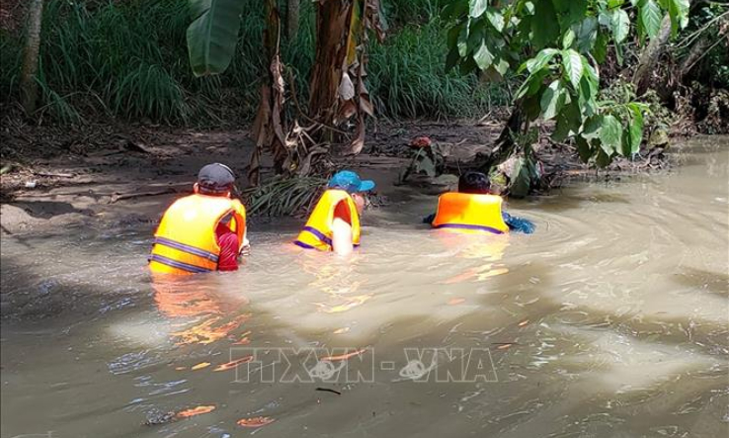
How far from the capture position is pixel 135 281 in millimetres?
4730

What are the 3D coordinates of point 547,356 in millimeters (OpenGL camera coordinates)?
(939, -703, -3877)

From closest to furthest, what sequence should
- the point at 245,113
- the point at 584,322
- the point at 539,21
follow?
the point at 584,322 → the point at 539,21 → the point at 245,113

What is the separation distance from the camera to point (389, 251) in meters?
5.89

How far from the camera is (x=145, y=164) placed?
8531 millimetres

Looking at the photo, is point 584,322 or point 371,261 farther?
point 371,261

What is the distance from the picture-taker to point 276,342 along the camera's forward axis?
397 cm

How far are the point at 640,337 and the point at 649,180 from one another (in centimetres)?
541

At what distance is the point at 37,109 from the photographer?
9.51 meters

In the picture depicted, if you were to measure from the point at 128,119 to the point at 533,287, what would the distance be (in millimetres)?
7014

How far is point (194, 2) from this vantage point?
13.4 feet

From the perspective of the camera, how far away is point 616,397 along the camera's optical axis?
3395 mm

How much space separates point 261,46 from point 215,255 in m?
7.80

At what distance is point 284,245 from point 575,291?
2.20 metres

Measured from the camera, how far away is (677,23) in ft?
19.1

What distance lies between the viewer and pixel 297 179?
280 inches

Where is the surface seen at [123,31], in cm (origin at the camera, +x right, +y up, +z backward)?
(-352, 275, -1107)

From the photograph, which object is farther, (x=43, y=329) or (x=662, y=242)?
(x=662, y=242)

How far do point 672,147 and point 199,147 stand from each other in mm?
7219

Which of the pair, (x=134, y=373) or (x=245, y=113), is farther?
(x=245, y=113)

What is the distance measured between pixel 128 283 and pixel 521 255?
2.93 m

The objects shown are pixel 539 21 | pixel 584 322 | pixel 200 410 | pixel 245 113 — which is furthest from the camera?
pixel 245 113

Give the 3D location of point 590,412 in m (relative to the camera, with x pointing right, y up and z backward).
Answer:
(0.97, -0.83, -3.25)
